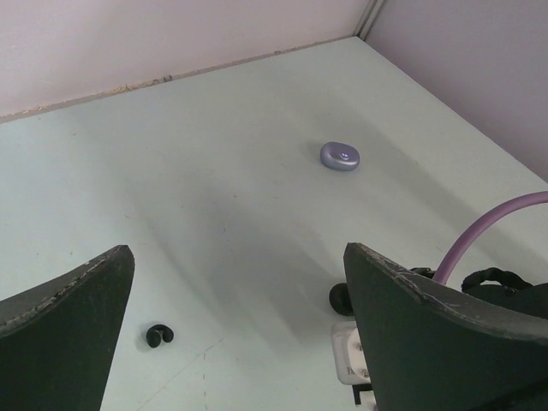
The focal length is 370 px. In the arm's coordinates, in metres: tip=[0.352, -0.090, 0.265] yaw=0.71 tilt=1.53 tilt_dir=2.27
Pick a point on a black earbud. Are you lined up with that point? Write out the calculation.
Black earbud: at (159, 333)
Spot straight below the gripper: (183, 389)
Error right in the image: about -0.029 m
Error up in the image: about 0.050 m
Image right, in the arm's axes = (cos(yaw), sin(yaw)) = (cos(0.71), sin(0.71)) = (0.758, 0.652)
Image up, in the arm's axes = (-sin(yaw), cos(yaw)) = (-0.652, 0.758)
Move = error right * image right + error up * image up = -0.029 * (0.758, 0.652) + 0.050 * (-0.652, 0.758) = (-0.055, 0.019) m
Target = tip + move = (0.352, -0.090) + (-0.055, 0.019) = (0.297, -0.071) m
Distance to move = sqrt((-0.055)^2 + 0.019^2) = 0.058 m
Lined up (within 0.02 m)? 0.058 >= 0.02, so no
